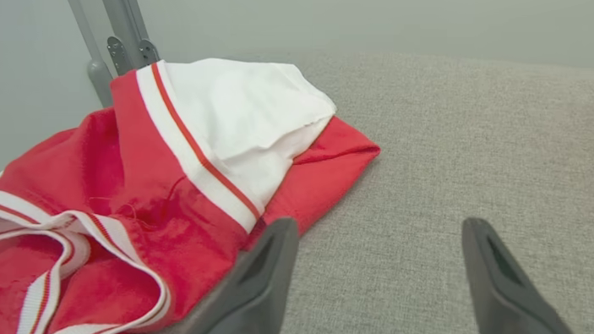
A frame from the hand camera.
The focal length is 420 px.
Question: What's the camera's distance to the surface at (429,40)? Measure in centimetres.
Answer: 73.3 centimetres

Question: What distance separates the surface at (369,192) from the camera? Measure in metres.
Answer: 0.253 metres

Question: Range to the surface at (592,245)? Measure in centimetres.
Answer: 19.5 centimetres

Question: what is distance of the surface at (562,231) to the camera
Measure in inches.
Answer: 8.1 inches

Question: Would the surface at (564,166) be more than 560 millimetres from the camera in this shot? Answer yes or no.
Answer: no

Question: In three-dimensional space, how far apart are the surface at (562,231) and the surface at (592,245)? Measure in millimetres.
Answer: 17 millimetres

